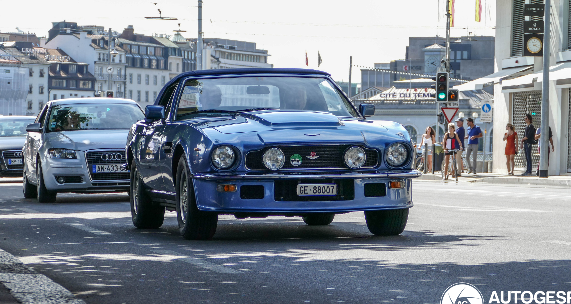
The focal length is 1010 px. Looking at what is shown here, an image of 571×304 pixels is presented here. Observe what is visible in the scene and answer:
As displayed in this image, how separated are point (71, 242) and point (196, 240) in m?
1.17

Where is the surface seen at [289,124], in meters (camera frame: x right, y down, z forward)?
(0.04, -0.24, 8.99)

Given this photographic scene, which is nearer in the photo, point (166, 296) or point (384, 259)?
point (166, 296)

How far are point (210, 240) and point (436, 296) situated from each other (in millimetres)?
3899

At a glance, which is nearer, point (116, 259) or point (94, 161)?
point (116, 259)

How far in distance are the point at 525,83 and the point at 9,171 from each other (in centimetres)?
1730

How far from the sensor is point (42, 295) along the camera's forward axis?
19.8ft

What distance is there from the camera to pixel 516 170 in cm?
3527

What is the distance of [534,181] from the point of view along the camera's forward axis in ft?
95.0

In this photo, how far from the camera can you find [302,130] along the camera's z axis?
8.92 metres

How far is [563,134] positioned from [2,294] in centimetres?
2861

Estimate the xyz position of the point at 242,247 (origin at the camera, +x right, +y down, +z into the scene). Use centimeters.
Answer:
(-37, 83, 874)

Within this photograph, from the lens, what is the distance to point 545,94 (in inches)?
1169

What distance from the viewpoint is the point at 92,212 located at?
537 inches

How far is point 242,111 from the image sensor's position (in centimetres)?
984

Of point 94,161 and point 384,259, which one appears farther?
point 94,161

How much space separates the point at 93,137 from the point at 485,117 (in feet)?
95.6

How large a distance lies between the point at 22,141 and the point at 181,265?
682 inches

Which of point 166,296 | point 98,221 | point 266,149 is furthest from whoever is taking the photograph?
point 98,221

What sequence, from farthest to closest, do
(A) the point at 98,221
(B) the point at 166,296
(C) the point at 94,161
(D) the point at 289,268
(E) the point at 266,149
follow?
(C) the point at 94,161
(A) the point at 98,221
(E) the point at 266,149
(D) the point at 289,268
(B) the point at 166,296

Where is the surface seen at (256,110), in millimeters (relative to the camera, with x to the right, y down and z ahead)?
(-286, -407, 9838)

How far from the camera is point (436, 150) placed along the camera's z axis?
35.3 metres

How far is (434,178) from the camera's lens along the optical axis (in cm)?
3288
